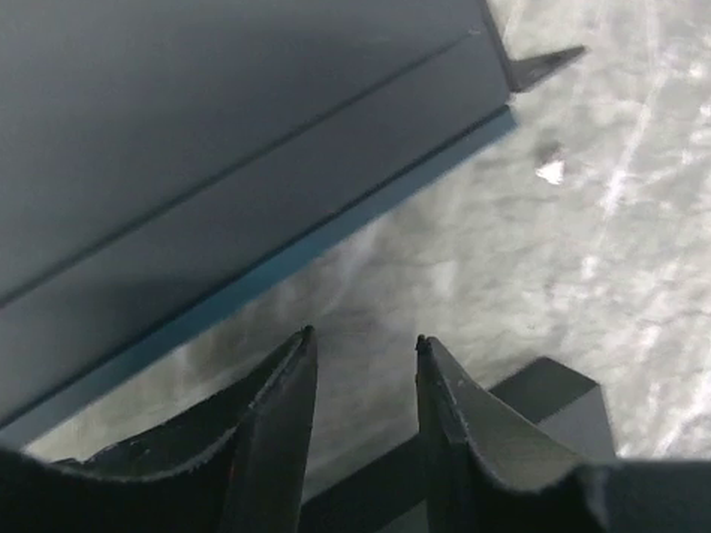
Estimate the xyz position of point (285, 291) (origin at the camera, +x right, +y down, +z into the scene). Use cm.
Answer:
(-1.8, 0.6, 14.9)

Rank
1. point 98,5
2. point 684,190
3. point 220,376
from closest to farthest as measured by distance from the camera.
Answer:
point 98,5
point 220,376
point 684,190

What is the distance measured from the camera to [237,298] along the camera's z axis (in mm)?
102

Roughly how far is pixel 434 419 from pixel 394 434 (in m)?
0.071

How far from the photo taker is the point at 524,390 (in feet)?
0.572

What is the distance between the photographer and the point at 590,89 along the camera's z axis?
0.172 meters

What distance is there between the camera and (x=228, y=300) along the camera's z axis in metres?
0.101

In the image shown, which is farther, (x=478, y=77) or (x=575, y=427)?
(x=575, y=427)

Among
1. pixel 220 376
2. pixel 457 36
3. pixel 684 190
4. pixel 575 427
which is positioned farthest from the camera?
pixel 684 190

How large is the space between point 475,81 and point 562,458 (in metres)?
0.070

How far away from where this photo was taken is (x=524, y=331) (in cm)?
18.0

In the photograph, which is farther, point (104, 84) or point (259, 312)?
point (259, 312)

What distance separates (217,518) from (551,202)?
0.138 meters

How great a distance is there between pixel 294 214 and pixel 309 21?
32mm

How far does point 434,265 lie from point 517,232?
29 mm

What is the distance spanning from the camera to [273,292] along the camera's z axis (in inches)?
5.84

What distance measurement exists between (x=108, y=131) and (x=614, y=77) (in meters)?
0.149

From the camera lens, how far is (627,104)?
0.179 meters

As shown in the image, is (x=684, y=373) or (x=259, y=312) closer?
(x=259, y=312)

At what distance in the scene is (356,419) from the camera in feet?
0.537

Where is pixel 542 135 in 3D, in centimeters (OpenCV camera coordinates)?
(5.5, -3.8, 16.9)

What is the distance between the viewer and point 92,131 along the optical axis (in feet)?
0.291

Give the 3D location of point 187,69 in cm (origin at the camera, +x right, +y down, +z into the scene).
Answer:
(-2.6, -3.0, 9.2)
